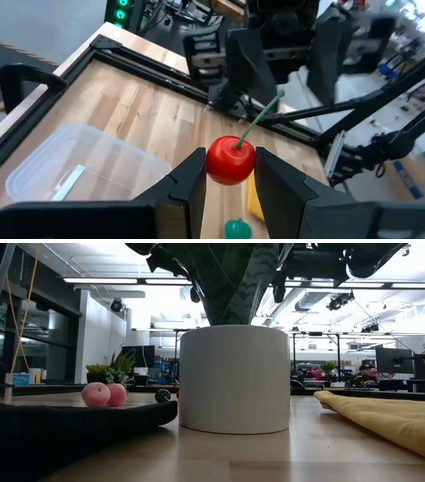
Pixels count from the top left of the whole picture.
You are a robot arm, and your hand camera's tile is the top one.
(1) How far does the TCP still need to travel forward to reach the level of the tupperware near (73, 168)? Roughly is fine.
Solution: approx. 20 cm
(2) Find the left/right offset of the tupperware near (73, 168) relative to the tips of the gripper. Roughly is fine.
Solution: left by 24 cm
